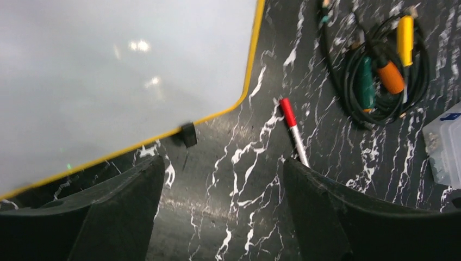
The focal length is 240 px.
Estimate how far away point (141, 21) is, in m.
0.14
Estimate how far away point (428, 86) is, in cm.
44.1
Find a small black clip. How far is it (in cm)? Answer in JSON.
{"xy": [187, 128], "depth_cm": 24.2}
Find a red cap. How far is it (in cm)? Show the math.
Pixel: (285, 104)
Edge pixels: (283, 98), (293, 126)
Apparent span = sqrt((293 - 283)**2 + (126 - 98)**2) = 30 px
True span ~ 4.2 cm
Depth = focal length * true span / apparent span = 240 * 4.2 / 30 = 33.6 cm
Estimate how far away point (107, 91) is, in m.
0.17
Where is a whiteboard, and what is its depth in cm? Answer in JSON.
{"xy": [122, 68], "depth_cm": 16.1}
